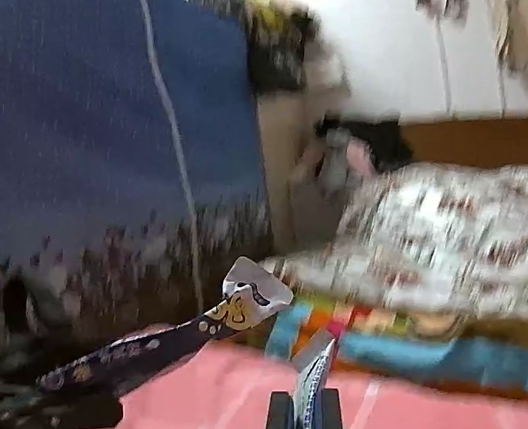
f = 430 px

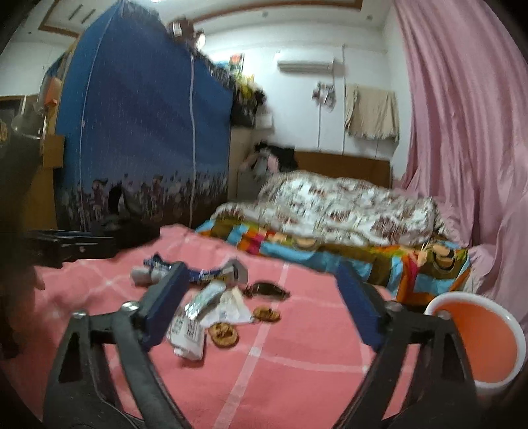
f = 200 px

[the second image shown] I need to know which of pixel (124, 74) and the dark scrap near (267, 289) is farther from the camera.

Pixel (124, 74) is further away.

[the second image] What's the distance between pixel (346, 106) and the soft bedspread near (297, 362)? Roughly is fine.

~9 ft

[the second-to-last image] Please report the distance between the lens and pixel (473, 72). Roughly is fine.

I'd estimate 8 ft.

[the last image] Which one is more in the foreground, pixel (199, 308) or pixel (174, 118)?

Pixel (199, 308), I think.

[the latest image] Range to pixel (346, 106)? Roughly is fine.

Estimated at 7 ft.

